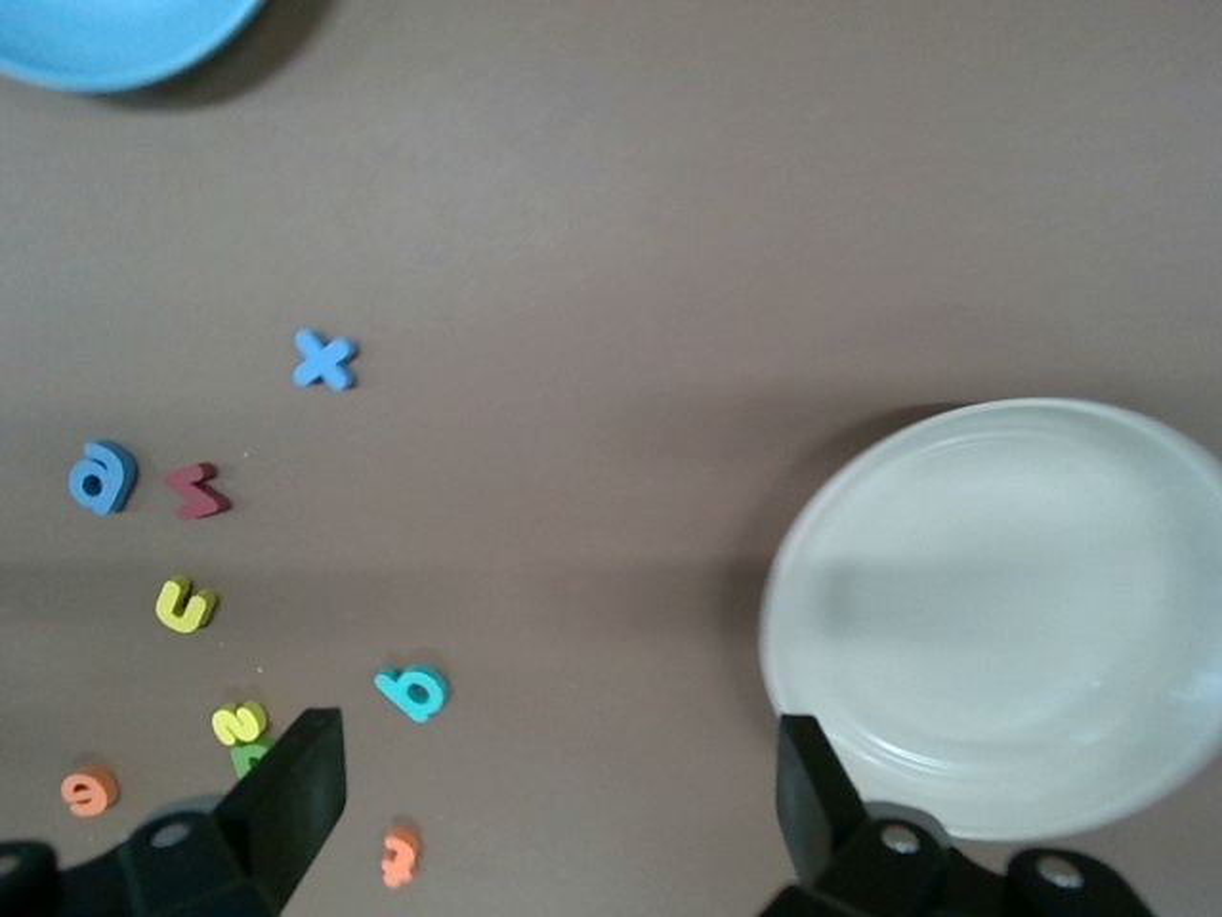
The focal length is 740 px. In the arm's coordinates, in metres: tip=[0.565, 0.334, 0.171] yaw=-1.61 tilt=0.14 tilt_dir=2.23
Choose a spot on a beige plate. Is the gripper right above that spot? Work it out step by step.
Beige plate: pixel (1003, 612)
Going straight down, the gripper lands at: (630, 513)
Gap right in the picture ≈ 0.165 m
Gap up in the picture ≈ -0.042 m
Picture right, in the arm's axes = (cos(yaw), sin(yaw)) = (cos(-1.61), sin(-1.61)) = (-0.039, -0.999)
Picture up, in the arm's axes = (-sin(yaw), cos(yaw)) = (0.999, -0.039)
Move = gap right · picture right + gap up · picture up = 0.165 · (-0.039, -0.999) + (-0.042) · (0.999, -0.039) = (-0.048, -0.163) m
Target = tip + move = (0.565, 0.334) + (-0.048, -0.163) = (0.517, 0.171) m
Length of the move = √((-0.048)² + (-0.163)²) = 0.170 m
Lined up (within 0.02 m)? 0.170 ≥ 0.02, so no
